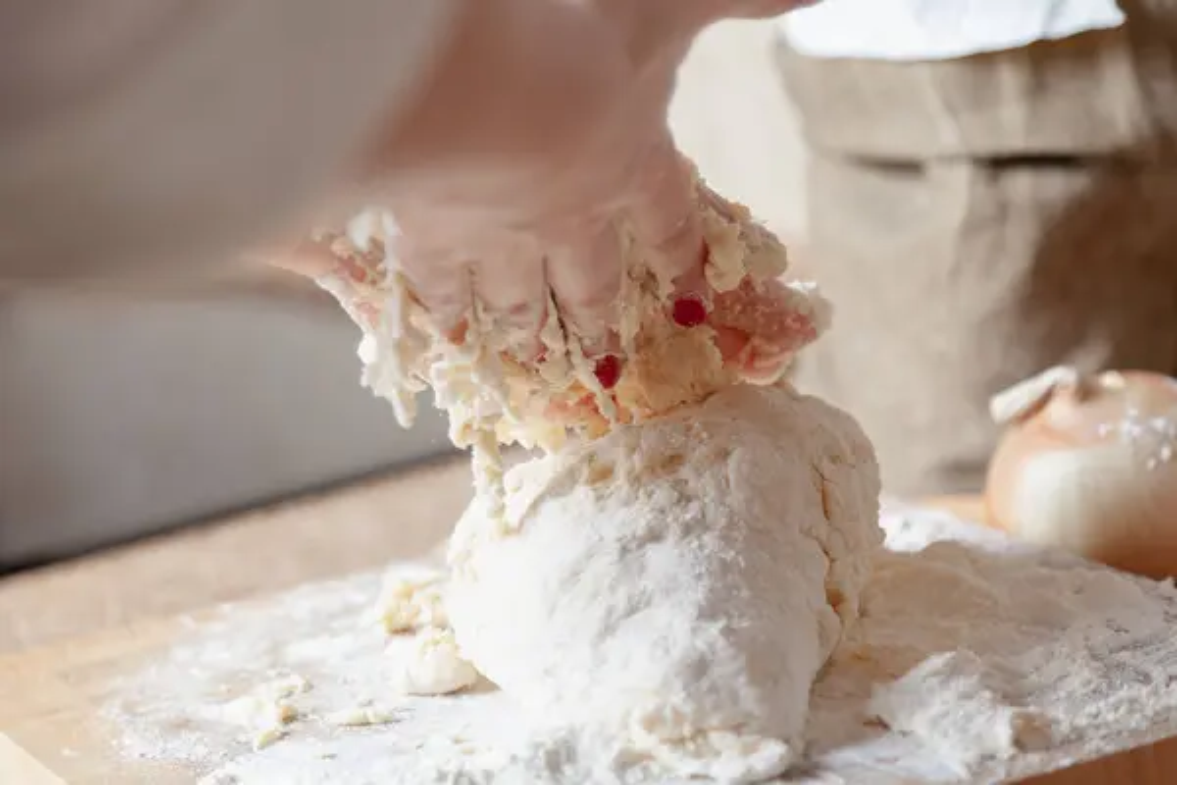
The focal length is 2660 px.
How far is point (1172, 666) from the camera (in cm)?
101.2
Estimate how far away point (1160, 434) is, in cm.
115.1
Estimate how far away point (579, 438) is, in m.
1.043
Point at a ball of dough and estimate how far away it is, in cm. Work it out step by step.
Location: (675, 579)
Endpoints: (479, 666), (875, 489)
Size in pixels = √((875 - 479)² + (666 - 489)²) = 434 px
True size ≈ 16.0 cm
Depth = focal length × true size / size in pixels = 2660 × 16.0 / 434 = 98.1 cm
